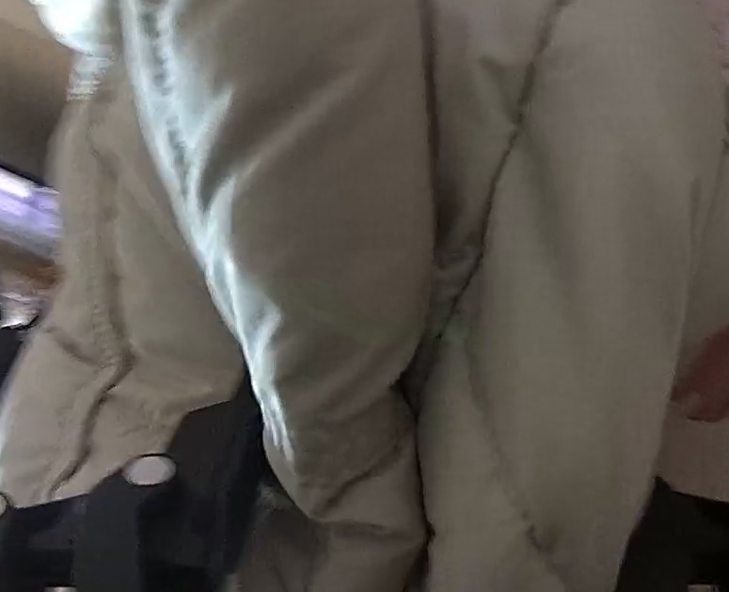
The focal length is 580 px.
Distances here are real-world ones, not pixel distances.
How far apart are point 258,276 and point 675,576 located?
0.08 meters

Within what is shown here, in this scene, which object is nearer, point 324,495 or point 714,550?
point 714,550

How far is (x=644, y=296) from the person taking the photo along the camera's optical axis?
7.9 centimetres

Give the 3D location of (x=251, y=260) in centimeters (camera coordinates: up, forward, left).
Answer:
(0.5, 8.6, 1.7)

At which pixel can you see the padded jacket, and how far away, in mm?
(386,262), 88 mm

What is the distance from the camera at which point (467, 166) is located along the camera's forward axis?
0.09m

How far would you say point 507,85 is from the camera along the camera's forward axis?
0.09 m

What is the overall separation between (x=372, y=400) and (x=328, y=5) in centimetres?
6.3

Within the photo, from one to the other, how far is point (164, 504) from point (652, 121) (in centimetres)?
9.6

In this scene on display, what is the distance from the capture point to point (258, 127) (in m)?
0.08

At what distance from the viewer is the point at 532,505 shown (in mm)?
79

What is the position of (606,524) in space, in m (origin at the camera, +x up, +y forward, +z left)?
(-0.035, 0.075, -0.035)

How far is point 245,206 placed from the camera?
0.276 ft

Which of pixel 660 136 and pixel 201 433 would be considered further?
pixel 201 433

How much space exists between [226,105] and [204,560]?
2.68 inches

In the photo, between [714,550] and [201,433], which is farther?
[201,433]

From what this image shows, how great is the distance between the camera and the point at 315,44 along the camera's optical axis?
8.0 centimetres

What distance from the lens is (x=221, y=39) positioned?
0.08m
